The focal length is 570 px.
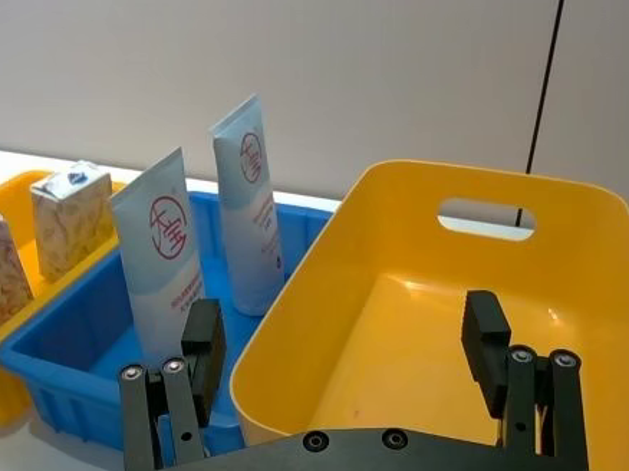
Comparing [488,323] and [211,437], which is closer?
[488,323]

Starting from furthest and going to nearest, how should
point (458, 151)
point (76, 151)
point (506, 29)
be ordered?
point (76, 151)
point (458, 151)
point (506, 29)

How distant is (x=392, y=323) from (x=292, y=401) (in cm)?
14.8

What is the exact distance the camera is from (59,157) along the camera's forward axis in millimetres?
769

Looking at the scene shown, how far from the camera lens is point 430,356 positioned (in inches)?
17.25

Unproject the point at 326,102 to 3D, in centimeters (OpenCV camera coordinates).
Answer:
(1.3, -14.6, 62.5)

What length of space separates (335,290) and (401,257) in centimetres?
12.7

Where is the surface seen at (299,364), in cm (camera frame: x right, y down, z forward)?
(-0.9, 8.0, 34.8)

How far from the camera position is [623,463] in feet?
0.898

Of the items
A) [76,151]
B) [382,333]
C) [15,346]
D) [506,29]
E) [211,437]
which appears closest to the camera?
[211,437]

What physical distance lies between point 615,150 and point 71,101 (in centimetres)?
63.7

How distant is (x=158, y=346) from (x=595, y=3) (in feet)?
1.558

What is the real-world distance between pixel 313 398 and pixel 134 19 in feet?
1.584

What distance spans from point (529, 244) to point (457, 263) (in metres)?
0.066

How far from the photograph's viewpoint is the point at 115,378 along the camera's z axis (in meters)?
0.408

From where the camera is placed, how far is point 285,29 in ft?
1.962

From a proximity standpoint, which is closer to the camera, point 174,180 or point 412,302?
point 174,180

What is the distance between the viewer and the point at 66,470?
34.9cm

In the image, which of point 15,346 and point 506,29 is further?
point 506,29

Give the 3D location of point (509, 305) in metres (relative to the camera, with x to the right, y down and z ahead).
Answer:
(0.166, 0.060, 0.478)

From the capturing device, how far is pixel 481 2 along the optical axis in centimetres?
53.4

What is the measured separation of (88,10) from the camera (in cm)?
65.1

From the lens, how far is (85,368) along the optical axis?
409mm
